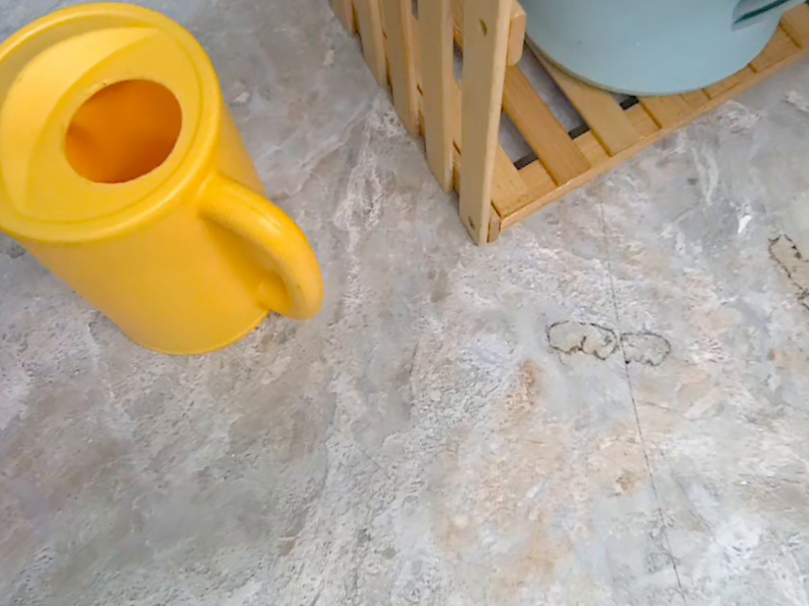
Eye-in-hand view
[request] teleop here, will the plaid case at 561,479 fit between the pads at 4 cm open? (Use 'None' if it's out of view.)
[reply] None
